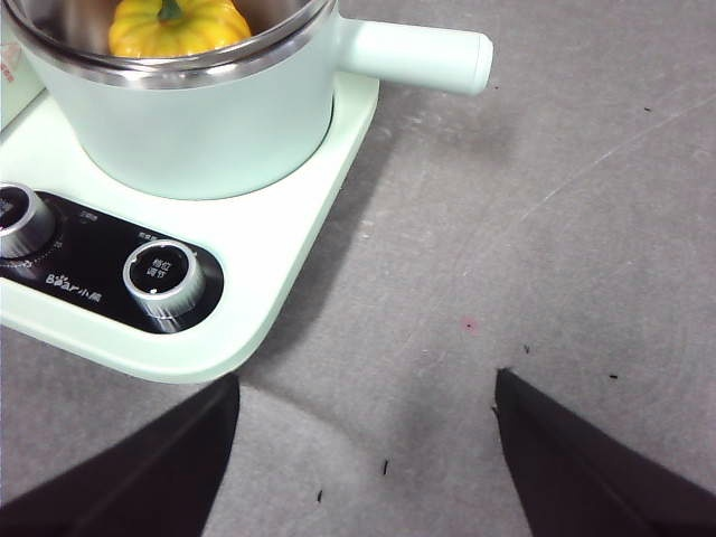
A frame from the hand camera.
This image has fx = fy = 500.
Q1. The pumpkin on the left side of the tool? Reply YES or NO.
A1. YES

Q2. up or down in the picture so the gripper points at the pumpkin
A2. up

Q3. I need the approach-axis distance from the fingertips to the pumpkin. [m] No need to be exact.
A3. 0.20

